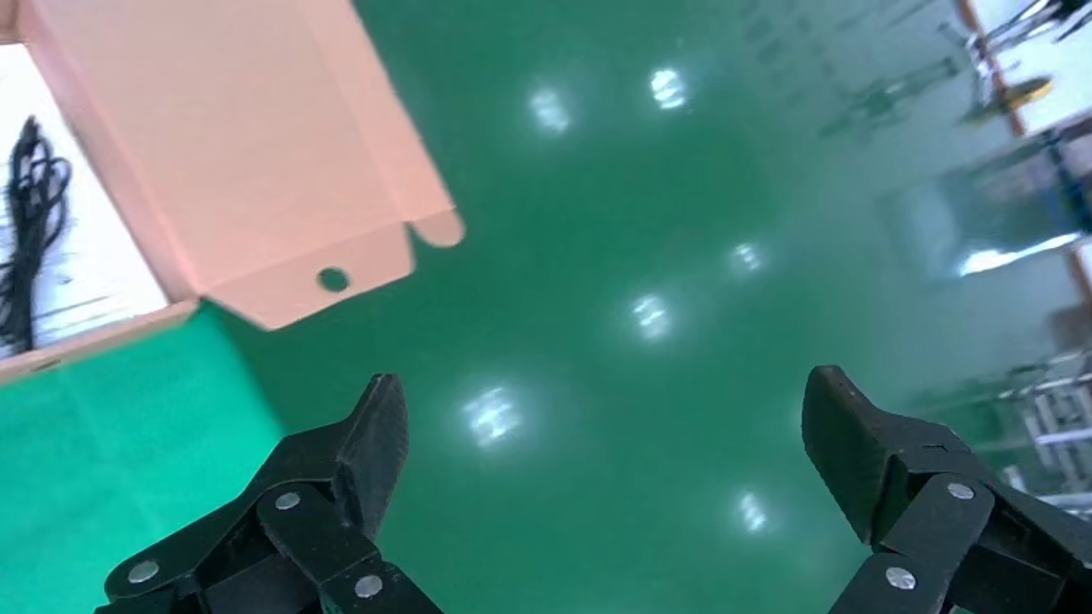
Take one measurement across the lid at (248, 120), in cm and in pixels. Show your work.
Physical size ~ 24.5 cm
Edges: (112, 190), (376, 55)
Size in the image = sqrt((376 - 112)**2 + (190 - 55)**2) = 297 px
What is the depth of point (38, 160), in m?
0.44
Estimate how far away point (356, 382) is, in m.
0.55
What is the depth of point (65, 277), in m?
0.43
